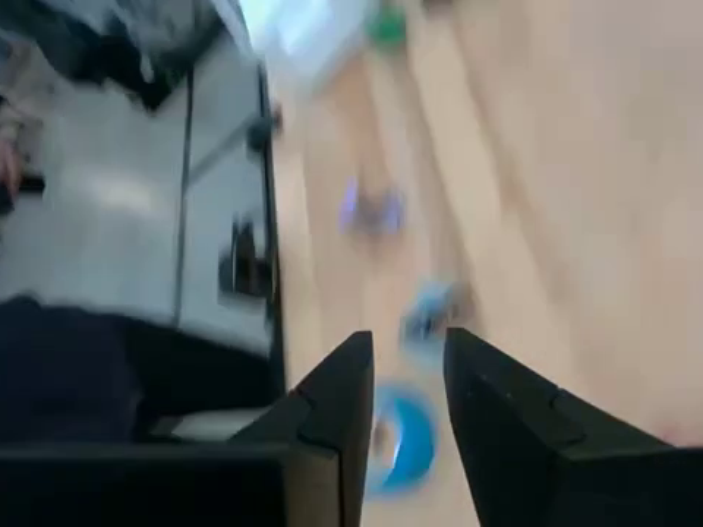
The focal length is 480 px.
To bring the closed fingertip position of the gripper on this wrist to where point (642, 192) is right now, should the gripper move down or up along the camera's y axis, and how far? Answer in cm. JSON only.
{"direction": "up", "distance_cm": 5.8}

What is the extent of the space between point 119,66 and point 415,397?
0.69 m

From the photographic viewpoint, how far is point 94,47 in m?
0.69

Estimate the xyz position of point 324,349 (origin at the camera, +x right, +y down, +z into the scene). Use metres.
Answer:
(-0.022, 0.069, 0.383)

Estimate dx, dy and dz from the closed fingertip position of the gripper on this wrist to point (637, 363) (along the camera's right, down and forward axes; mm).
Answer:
(129, 30, 122)

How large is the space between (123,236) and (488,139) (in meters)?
2.95

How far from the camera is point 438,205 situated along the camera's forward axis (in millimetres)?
343

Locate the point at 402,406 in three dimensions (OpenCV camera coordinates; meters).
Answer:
(0.032, 0.089, 0.295)

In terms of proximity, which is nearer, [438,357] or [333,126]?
[438,357]

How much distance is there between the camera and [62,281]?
130.94 inches

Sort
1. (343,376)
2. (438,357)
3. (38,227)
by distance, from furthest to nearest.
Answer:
(38,227) > (438,357) > (343,376)

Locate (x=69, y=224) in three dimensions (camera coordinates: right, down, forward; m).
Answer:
(-2.072, -0.285, 3.511)

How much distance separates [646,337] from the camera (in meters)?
0.23

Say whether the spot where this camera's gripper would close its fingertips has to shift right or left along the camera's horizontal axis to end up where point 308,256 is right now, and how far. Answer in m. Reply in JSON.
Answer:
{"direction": "left", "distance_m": 0.051}

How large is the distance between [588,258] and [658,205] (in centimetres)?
4.3

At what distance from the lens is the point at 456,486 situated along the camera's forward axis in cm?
27.7

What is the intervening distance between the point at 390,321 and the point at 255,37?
0.29 meters

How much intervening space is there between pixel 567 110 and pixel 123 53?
67.5 centimetres

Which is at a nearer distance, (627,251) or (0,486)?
(0,486)

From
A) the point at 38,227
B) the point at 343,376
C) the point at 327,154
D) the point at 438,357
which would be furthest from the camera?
the point at 38,227

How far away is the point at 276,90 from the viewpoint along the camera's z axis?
55.0 centimetres

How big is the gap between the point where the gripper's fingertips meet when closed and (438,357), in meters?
0.21

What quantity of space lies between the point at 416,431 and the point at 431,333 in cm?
6.2

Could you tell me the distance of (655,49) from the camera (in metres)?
0.27

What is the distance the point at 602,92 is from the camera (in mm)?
281

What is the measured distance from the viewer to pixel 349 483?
6.6cm

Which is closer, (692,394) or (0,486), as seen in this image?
(0,486)
